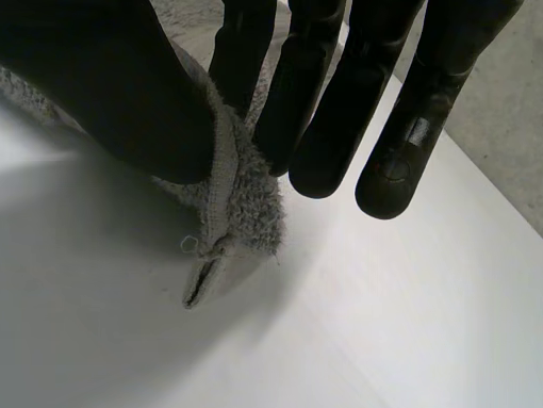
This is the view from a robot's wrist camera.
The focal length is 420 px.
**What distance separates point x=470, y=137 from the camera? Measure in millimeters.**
It's roughly 633 mm from the lens.

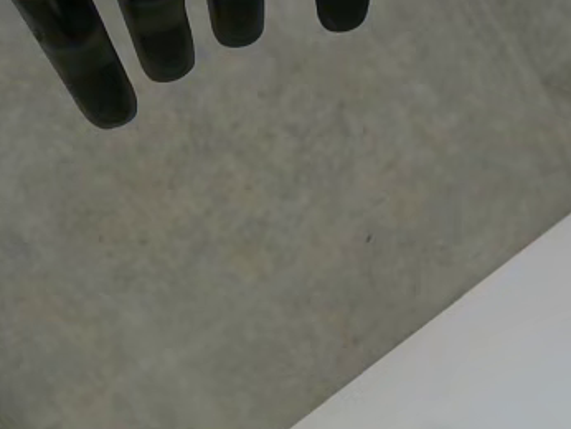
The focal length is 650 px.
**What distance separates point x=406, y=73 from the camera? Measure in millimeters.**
It's roughly 587 mm from the lens.

